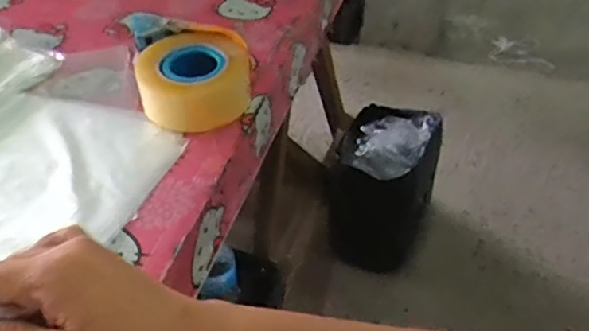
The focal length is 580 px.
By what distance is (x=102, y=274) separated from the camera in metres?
0.265

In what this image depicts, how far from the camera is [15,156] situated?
0.604 meters

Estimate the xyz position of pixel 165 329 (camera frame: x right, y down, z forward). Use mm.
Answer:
(-60, 77, 271)

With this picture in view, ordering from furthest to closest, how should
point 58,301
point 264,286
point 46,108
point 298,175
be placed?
point 298,175 → point 264,286 → point 46,108 → point 58,301

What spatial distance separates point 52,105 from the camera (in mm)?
672

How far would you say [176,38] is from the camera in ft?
2.189

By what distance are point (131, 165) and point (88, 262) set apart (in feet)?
1.131

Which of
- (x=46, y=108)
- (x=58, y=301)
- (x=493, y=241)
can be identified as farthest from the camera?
(x=493, y=241)

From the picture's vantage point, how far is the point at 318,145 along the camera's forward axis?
1.916m

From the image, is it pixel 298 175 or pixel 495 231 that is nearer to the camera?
pixel 298 175

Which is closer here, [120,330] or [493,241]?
[120,330]

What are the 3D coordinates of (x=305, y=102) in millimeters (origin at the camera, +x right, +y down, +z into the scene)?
(34, -199, 1815)

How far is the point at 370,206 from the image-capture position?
54.25 inches

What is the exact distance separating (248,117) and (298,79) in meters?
0.174

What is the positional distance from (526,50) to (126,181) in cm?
186.6

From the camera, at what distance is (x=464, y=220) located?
1.529m

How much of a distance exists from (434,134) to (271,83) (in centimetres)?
76.6

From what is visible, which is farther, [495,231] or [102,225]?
[495,231]

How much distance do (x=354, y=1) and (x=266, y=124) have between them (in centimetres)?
163.5

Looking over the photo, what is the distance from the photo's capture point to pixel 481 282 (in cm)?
148.7

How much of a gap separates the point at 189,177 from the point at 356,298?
34.77 inches

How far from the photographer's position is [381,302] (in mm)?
1402

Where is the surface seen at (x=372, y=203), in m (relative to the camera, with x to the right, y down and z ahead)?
(0.184, 0.090, 1.370)
